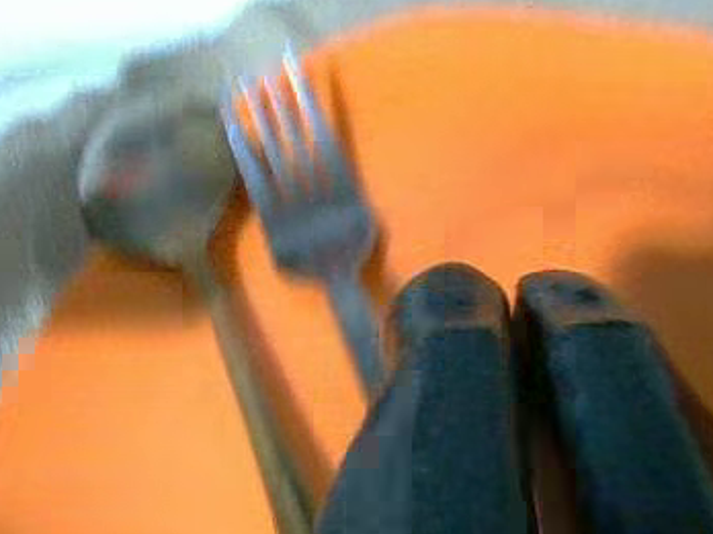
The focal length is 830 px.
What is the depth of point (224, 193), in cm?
19.6
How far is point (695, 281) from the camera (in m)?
0.156
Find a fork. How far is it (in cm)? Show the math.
Position in the image: (304, 207)
Opposite edges: (270, 247), (371, 209)
Span in the image = sqrt((371 - 270)**2 + (247 - 209)**2) = 108 px
Actual span ~ 2.4 cm
Depth = focal length * actual span / span in the image = 830 * 2.4 / 108 = 18.4 cm
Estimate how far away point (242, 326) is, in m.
0.171
